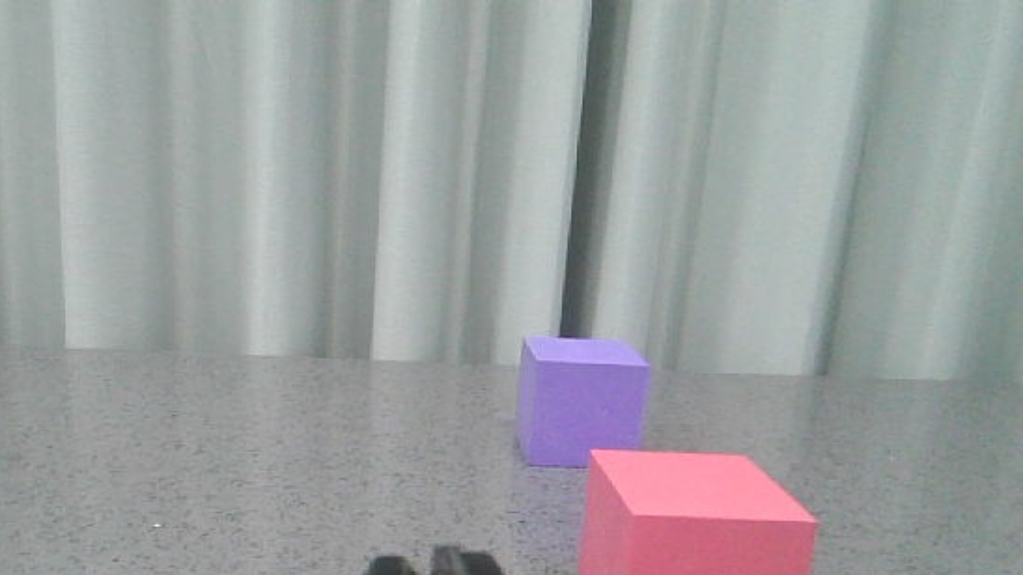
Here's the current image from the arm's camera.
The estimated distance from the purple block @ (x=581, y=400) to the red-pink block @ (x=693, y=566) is 20.5 centimeters.
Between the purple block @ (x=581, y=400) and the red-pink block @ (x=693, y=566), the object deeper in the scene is the purple block.
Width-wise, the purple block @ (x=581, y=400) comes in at 7.2 centimeters.
